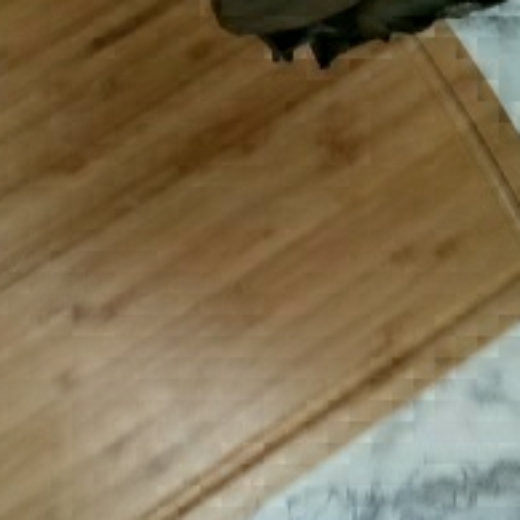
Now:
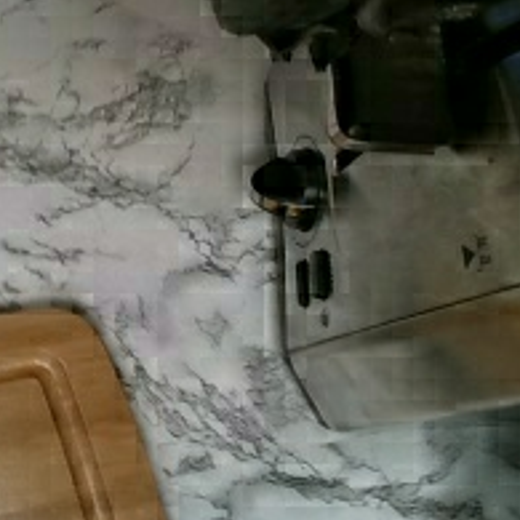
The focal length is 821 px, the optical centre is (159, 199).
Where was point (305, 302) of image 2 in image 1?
out of view
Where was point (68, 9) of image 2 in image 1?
out of view
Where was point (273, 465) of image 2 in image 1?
out of view
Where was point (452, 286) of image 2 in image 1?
out of view
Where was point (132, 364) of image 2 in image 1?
out of view
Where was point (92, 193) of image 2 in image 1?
out of view
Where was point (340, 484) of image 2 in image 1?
out of view
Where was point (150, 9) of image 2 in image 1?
out of view
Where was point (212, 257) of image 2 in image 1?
out of view
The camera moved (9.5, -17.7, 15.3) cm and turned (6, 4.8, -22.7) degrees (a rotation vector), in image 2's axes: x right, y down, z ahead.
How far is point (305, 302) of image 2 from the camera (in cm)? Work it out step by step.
In image 1: out of view, so can't triangulate
Depth ≈ 27.5 cm
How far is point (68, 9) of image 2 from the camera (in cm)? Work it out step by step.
In image 1: out of view, so can't triangulate
Depth ≈ 34.4 cm
